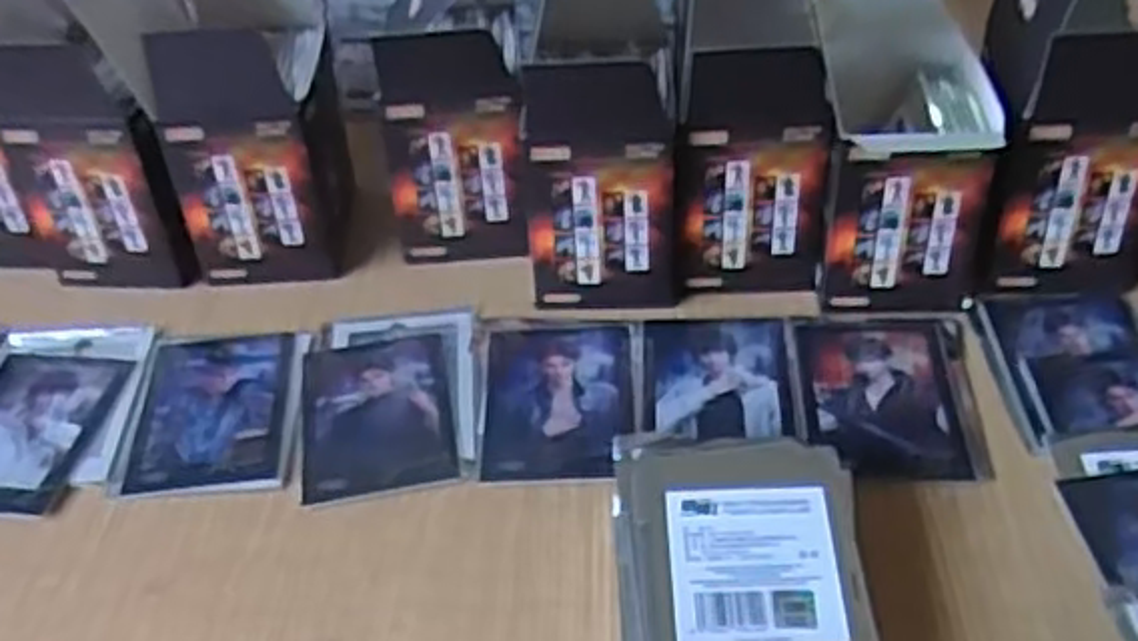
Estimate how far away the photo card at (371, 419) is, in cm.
53.9
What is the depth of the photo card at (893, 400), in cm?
53.6
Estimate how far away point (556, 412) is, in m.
0.537
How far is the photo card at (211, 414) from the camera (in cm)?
54.6
